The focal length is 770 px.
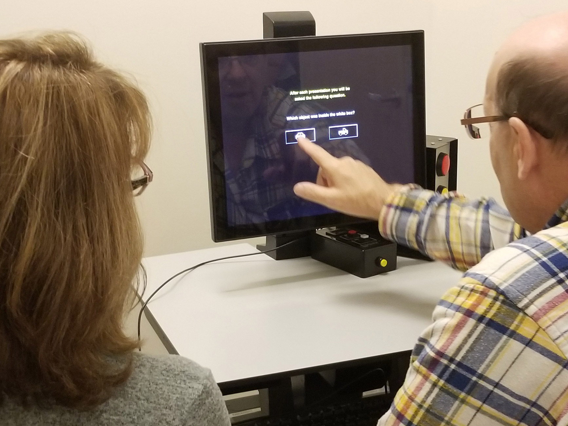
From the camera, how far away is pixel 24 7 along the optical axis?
7.75 feet

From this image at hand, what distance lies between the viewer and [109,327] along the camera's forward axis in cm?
87

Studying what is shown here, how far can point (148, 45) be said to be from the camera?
2.50 m

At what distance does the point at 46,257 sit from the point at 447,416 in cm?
54

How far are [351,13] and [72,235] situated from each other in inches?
84.0

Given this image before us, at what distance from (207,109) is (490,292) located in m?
0.80

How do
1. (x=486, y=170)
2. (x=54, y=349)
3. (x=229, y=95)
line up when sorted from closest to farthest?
(x=54, y=349), (x=229, y=95), (x=486, y=170)

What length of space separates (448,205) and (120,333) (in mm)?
951

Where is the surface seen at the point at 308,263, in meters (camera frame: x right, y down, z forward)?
(0.06, 0.12, 1.86)

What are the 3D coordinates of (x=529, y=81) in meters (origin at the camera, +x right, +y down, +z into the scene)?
(0.35, -0.19, 1.09)

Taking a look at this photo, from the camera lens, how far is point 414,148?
1766mm

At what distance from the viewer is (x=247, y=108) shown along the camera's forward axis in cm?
160

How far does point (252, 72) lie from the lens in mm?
1586

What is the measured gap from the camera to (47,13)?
2.39m

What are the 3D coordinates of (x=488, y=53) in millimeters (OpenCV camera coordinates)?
(675, -525, 2519)

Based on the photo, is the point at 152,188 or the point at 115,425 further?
the point at 152,188

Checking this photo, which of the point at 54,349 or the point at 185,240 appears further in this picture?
the point at 185,240

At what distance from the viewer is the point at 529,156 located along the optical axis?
3.67ft

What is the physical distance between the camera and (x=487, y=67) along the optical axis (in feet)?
8.34

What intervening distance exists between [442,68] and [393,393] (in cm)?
150

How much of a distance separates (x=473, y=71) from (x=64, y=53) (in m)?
1.99

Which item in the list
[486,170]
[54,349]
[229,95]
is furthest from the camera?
[486,170]

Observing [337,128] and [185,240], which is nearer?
[337,128]
